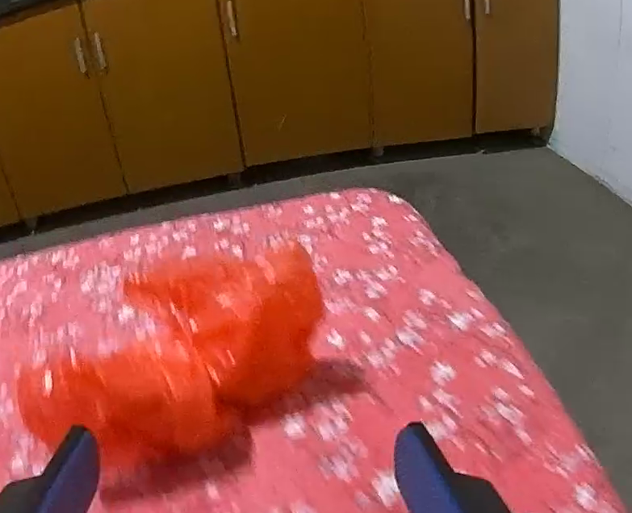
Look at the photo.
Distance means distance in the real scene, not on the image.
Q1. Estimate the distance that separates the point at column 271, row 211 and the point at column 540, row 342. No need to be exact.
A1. Around 79 centimetres, point to point.

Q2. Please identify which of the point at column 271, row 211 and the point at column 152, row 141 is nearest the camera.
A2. The point at column 271, row 211 is closer.

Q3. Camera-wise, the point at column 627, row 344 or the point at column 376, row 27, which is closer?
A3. Looks like the point at column 627, row 344.

